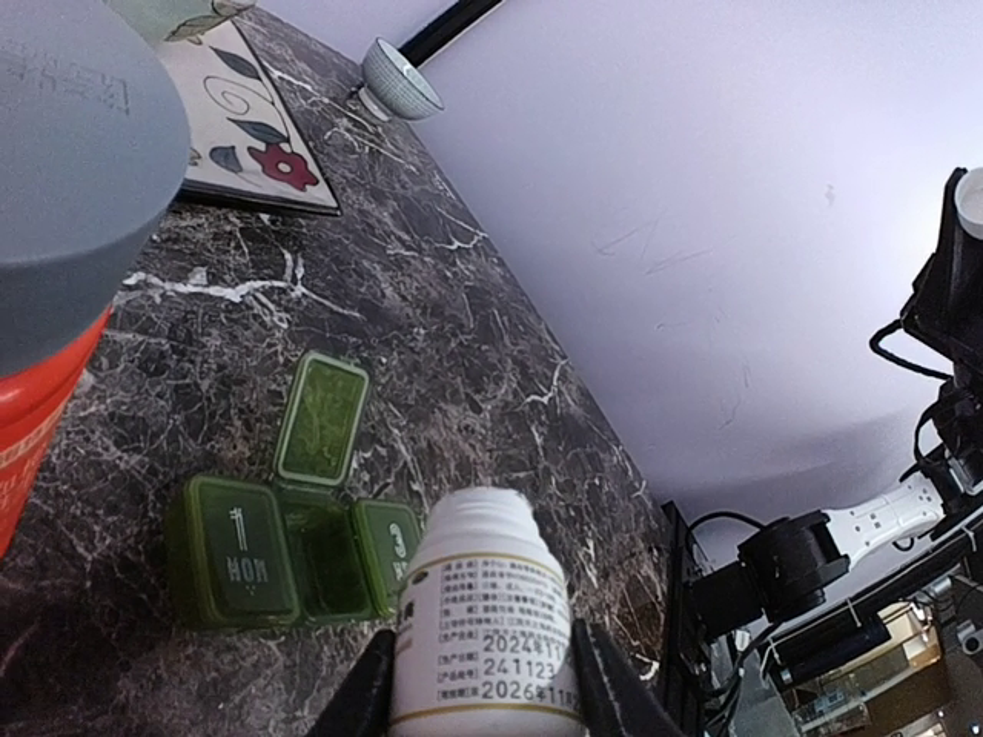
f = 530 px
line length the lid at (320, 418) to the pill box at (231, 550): 2 in
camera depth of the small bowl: 19 in
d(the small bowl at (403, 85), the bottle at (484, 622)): 21 in
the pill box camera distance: 4 in
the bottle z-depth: 3 in
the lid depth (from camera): 6 in
